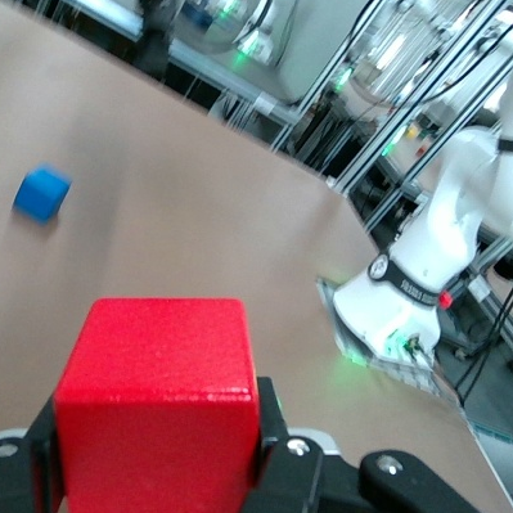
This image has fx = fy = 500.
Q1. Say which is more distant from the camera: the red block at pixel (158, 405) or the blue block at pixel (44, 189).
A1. The blue block.

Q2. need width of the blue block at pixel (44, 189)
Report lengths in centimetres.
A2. 5.6 centimetres.

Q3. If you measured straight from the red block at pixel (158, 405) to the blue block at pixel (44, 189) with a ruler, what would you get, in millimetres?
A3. 568 millimetres.

